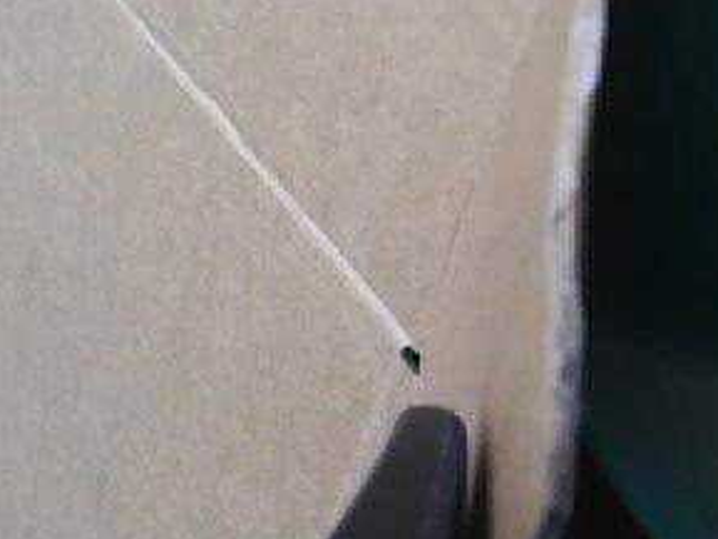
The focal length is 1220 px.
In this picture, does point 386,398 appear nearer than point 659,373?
No

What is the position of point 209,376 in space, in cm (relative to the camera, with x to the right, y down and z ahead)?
(-3.0, 2.2, 26.0)

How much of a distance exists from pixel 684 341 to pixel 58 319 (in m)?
0.186

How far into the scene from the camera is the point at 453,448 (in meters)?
0.109

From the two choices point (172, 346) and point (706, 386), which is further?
point (172, 346)

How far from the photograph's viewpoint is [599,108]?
0.162m

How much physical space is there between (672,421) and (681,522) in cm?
1.5

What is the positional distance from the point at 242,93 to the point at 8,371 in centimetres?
14.4

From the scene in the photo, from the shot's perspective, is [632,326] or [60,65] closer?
[632,326]

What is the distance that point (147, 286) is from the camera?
0.271 meters

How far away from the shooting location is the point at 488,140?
181 mm

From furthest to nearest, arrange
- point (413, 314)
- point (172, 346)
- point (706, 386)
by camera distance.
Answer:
point (172, 346)
point (413, 314)
point (706, 386)

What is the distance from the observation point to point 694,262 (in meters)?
0.159

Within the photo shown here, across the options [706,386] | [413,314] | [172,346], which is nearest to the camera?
[706,386]

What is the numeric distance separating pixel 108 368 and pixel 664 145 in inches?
6.78

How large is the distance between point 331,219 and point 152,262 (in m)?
0.066

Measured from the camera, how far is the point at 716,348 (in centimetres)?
16.0

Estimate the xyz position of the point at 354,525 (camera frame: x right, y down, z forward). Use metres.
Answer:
(0.000, 0.020, 0.096)

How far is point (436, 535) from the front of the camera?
3.70 inches

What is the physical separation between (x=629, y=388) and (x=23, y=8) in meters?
0.176

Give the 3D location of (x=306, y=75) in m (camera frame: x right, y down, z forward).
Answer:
(-0.009, -0.033, 0.211)

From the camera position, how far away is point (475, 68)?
179 mm

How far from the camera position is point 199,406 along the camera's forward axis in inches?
10.44
